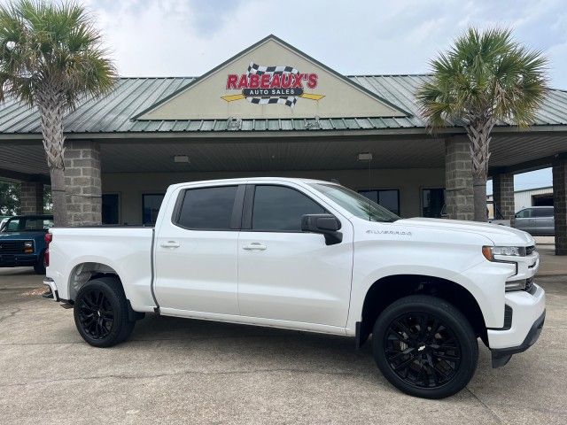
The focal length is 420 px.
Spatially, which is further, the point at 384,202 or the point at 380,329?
the point at 384,202

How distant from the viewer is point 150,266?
175 inches

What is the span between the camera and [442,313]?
3.25 m

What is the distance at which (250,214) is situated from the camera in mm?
4109

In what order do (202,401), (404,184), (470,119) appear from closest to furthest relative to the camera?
(202,401) < (470,119) < (404,184)

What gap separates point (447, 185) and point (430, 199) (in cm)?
723

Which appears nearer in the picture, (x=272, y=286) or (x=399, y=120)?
(x=272, y=286)

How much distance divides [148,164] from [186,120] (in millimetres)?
4979

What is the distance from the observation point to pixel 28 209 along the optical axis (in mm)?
16719

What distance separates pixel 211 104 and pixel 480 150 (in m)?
5.73

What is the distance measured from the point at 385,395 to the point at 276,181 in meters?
2.11

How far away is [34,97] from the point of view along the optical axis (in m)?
8.45

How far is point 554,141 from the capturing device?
35.5 ft

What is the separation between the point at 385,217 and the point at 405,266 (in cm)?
83

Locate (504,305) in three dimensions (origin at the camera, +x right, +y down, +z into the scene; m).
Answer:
(1.64, 0.69, 3.13)

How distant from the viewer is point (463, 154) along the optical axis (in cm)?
927

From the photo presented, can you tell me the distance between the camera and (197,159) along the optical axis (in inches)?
503

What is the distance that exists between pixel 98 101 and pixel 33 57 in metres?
3.09

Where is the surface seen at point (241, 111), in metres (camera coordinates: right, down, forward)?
(-0.94, -2.26, 9.42)

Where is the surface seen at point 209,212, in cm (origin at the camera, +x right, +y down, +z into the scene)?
(-76, 0, 434)

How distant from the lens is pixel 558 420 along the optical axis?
3.02m

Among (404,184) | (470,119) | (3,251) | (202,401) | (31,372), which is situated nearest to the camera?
(202,401)

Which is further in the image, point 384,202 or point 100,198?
point 384,202
